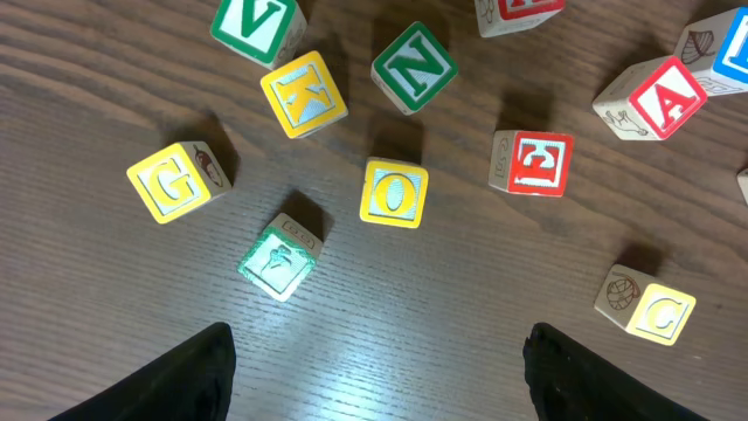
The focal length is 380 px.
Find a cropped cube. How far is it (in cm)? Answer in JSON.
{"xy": [652, 98], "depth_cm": 17.8}
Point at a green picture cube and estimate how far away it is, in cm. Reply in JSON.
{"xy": [258, 27], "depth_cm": 16.6}
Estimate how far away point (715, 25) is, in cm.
18.1
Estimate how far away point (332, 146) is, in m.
0.21
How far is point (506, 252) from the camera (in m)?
0.22
